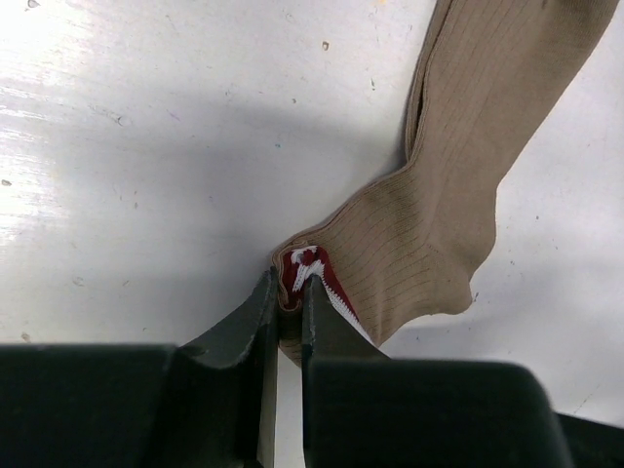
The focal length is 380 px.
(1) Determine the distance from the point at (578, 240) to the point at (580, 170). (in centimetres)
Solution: roughly 5.5 centimetres
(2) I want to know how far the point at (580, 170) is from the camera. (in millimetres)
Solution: roughly 240 millimetres
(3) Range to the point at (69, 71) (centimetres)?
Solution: roughly 10.6 centimetres
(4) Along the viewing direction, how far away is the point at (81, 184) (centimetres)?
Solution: roughly 11.7 centimetres
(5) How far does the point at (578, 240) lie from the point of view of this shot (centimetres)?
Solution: roughly 26.6 centimetres
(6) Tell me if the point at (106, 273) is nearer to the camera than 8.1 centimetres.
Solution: no
